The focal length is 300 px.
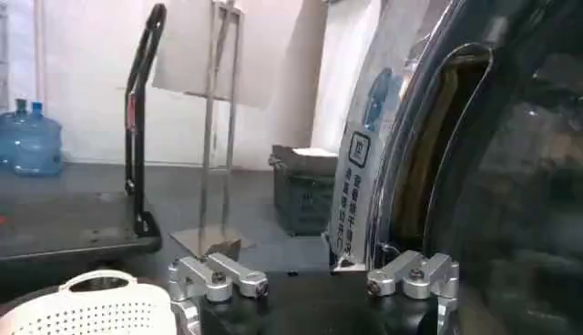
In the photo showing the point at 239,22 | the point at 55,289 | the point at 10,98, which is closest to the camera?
the point at 55,289

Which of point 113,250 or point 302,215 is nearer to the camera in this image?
point 113,250

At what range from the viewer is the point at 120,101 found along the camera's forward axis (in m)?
2.646

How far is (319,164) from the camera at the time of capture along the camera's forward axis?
154.3 centimetres

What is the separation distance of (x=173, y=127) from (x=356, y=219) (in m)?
2.821

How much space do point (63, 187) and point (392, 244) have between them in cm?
232.0

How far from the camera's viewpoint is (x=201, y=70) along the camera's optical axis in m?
1.256

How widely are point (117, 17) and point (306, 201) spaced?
2381 millimetres

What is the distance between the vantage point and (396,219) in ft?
0.620

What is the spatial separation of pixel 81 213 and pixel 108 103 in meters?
1.971

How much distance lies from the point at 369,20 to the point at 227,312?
5.205 feet

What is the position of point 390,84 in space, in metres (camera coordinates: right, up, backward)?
(0.059, 0.054, -0.182)

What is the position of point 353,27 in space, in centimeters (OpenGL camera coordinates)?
(31.6, 75.5, -155.1)

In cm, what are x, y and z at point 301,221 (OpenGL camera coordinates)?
(3.8, -25.9, -154.5)

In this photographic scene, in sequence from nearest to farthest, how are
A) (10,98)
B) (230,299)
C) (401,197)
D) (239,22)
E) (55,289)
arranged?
(230,299), (401,197), (55,289), (239,22), (10,98)

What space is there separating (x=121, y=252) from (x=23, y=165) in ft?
5.865

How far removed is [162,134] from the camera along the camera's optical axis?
2709 millimetres

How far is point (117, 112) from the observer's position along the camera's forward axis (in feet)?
8.681

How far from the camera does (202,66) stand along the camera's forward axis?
1.251m

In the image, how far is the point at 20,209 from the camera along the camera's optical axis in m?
0.975

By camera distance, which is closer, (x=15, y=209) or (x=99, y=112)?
(x=15, y=209)

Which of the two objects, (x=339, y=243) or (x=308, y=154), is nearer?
(x=339, y=243)

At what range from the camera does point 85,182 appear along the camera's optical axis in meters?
2.046
